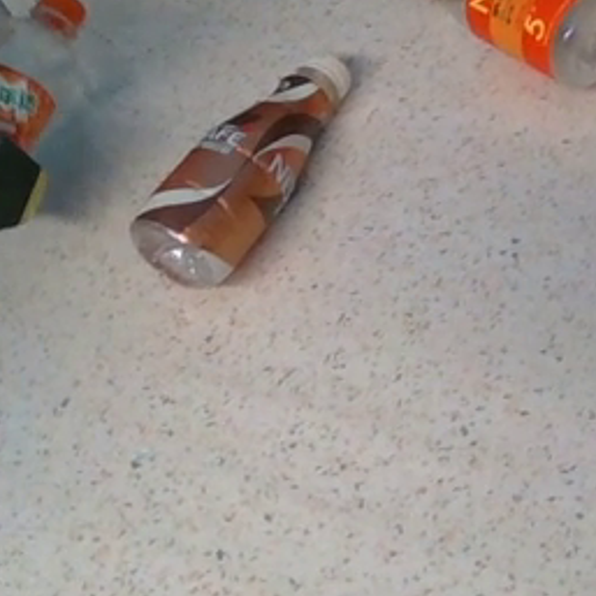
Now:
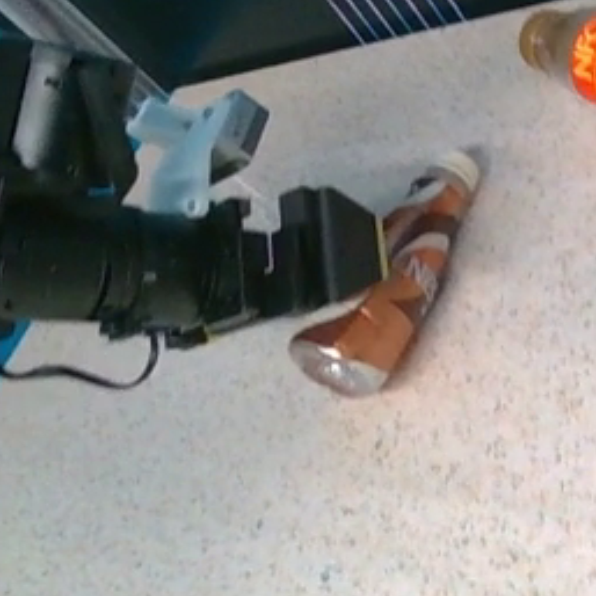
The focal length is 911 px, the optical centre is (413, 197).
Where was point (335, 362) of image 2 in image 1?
[178, 248]
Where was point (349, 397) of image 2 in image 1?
[183, 286]
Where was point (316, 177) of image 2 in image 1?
[165, 53]
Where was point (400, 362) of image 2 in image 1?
[245, 259]
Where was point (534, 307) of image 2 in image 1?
[391, 227]
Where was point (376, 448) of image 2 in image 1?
[206, 342]
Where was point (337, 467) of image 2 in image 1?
[160, 355]
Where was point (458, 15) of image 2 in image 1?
out of view
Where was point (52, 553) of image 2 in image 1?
out of view
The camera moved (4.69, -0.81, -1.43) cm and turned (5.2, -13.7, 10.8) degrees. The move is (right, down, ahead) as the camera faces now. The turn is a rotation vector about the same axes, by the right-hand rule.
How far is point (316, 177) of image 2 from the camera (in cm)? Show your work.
In image 1: (165, 53)
Lens distortion: small
Corrected for the turn = (165, 53) rotated by (-5.2, 13.7, -10.8) degrees = (375, 167)
Parallax in x = 375 - 316 = 59 px
Pixels from centre = 375 - 413 = -38 px
Depth = (focal length * move right - pixels from centre * move ahead) / parallax = (911 * 4.69 - (-38) * (-1.43)) / 59 = (4272.59 - 54.34) / 59 = 4218.25 / 59 = 71.5 cm
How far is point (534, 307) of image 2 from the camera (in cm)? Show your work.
In image 1: (391, 227)
Lens distortion: small
Corrected for the turn = (391, 227) rotated by (-5.2, 13.7, -10.8) degrees = (626, 295)
Parallax in x = 626 - 534 = 92 px
Pixels from centre = 626 - 413 = 213 px
Depth = (focal length * move right - pixels from centre * move ahead) / parallax = (911 * 4.69 - 213 * (-1.43)) / 92 = (4272.59 - (-304.59)) / 92 = 4577.18 / 92 = 49.8 cm
